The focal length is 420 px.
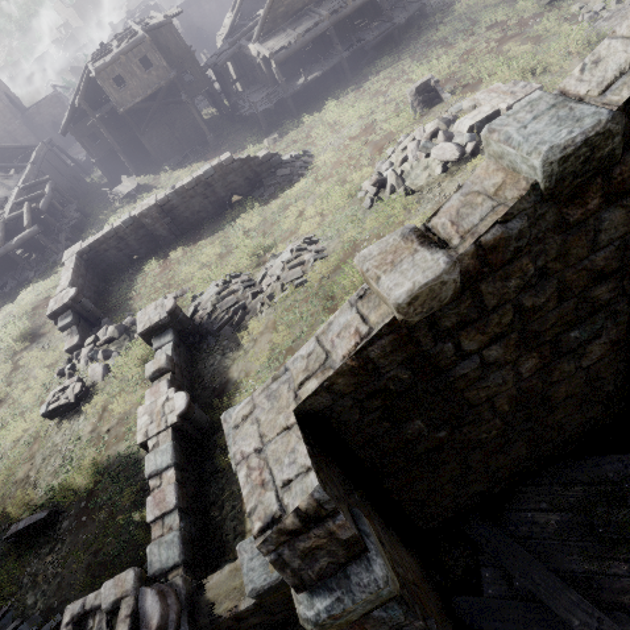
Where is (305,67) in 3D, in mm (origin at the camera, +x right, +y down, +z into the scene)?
(-787, -17953, 29831)

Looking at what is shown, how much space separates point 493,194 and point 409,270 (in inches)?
37.8

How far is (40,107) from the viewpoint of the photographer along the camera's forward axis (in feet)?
169

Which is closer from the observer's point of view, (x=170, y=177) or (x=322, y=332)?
(x=322, y=332)

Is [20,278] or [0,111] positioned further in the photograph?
[0,111]

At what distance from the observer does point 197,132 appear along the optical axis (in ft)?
115

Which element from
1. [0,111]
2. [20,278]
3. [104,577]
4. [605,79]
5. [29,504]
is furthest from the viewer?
[0,111]

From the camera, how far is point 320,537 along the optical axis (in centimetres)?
362

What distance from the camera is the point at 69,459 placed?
13644 millimetres

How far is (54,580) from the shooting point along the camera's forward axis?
1064 cm

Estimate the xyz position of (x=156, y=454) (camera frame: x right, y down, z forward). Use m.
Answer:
(-4.00, 3.45, 10.40)

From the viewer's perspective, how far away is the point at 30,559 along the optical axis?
11.3 meters

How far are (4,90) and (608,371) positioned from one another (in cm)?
7045

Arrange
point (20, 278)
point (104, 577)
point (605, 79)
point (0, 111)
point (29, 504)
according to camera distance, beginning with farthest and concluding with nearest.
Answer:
point (0, 111)
point (20, 278)
point (29, 504)
point (104, 577)
point (605, 79)

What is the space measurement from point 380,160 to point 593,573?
15.8m

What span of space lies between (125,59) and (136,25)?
6820 millimetres

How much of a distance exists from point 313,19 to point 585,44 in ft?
58.2

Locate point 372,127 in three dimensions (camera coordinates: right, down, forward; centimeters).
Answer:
(290, -977, 2175)

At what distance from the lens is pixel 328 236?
16.1 metres

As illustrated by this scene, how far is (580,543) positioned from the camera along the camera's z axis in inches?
247

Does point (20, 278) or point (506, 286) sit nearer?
point (506, 286)

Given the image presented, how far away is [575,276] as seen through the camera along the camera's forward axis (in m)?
4.28

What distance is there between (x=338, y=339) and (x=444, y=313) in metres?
1.01
